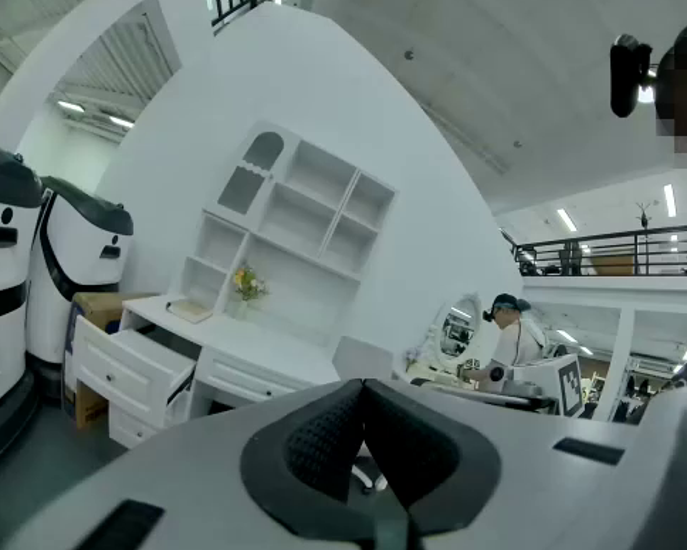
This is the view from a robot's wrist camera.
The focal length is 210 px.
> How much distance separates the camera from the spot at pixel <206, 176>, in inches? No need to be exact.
around 52 inches
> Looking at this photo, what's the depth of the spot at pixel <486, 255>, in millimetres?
around 1852 millimetres
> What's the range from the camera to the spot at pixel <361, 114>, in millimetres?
around 1544 millimetres
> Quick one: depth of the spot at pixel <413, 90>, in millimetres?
around 3465 millimetres
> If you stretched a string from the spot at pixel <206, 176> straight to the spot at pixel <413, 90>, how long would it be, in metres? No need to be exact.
around 4.47 metres
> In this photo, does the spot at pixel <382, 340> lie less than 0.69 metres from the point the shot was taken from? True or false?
false
